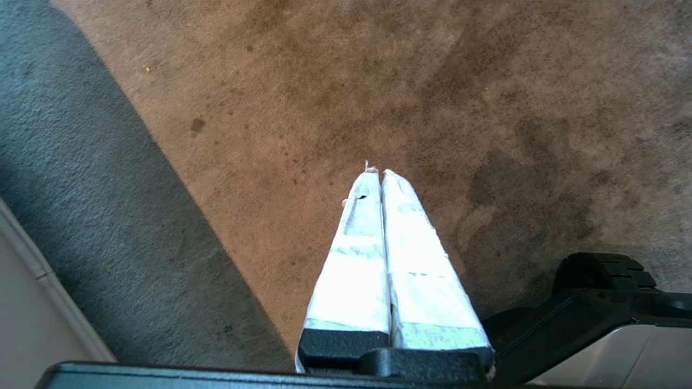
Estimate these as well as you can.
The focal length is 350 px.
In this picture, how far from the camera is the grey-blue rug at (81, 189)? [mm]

545 millimeters

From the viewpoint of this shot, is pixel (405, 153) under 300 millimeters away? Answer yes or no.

no

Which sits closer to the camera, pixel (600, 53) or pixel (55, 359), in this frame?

pixel (55, 359)

